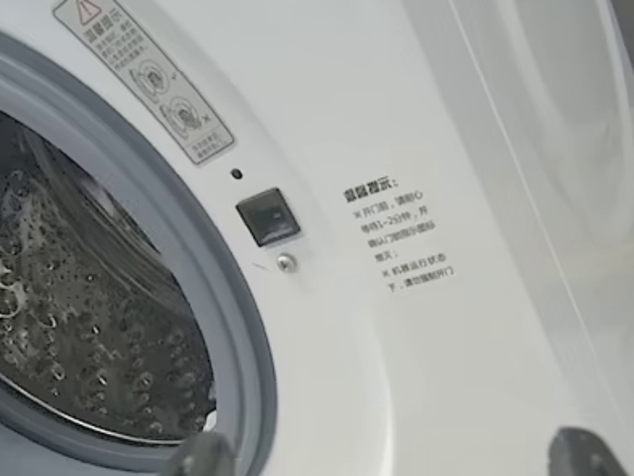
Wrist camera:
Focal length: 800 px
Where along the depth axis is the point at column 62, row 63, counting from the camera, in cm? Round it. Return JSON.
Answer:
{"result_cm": 37}
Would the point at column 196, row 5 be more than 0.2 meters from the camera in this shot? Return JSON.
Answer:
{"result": true}
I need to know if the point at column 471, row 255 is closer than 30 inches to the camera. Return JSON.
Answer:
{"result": true}
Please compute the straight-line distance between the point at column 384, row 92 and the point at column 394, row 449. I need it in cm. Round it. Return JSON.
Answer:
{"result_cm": 18}
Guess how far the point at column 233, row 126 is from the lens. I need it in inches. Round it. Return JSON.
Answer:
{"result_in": 14}
